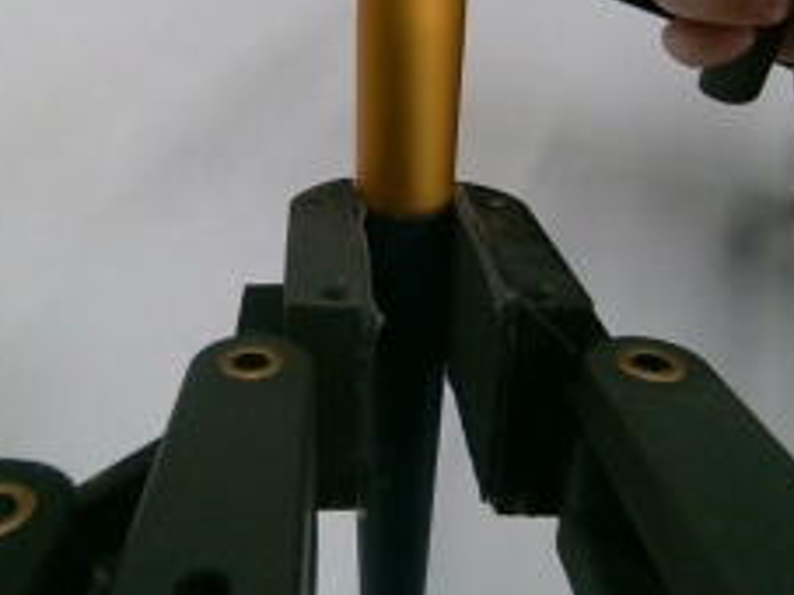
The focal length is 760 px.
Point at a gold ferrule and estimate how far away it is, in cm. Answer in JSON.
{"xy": [410, 173], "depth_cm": 8.5}
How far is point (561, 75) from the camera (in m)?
0.44
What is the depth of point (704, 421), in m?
0.06
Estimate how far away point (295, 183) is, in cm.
32.2
